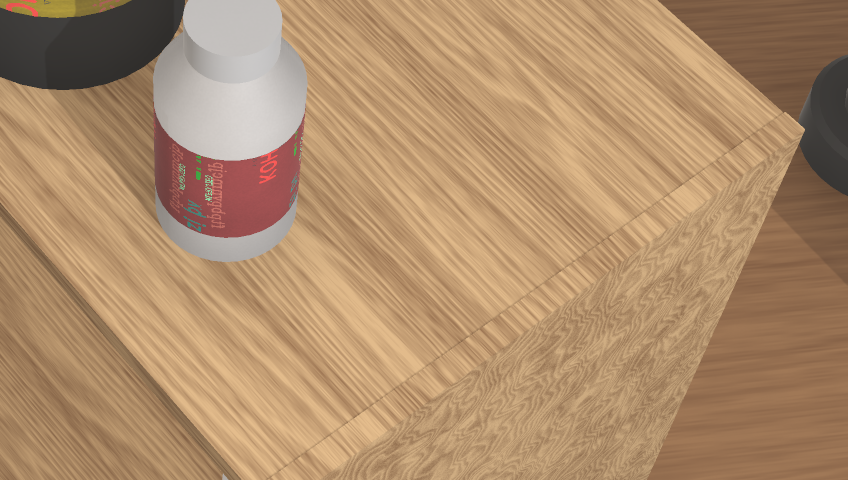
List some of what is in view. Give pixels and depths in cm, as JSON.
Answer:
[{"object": "bottle", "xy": [228, 130], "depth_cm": 59.1}]

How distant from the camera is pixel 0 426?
0.94m

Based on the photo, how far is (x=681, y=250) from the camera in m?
0.71

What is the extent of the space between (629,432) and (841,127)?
295mm

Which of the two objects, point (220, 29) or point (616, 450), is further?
point (616, 450)

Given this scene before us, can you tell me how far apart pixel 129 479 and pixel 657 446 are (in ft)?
0.84

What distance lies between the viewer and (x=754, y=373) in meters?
1.01

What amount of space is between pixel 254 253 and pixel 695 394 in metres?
0.41

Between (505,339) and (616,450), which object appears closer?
(505,339)

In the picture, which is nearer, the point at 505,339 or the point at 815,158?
the point at 505,339

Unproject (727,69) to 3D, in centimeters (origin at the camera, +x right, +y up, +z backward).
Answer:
(11.4, 6.4, -72.1)

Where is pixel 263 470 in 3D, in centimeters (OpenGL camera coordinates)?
(-5.1, -7.3, -60.9)

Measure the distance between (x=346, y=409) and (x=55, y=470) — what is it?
34.5 centimetres

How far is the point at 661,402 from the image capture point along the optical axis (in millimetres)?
855

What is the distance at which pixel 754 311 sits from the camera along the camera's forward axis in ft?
3.39

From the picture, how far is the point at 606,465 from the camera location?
86.7 centimetres

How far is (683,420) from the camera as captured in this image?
3.254 feet

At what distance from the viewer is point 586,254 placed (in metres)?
0.67
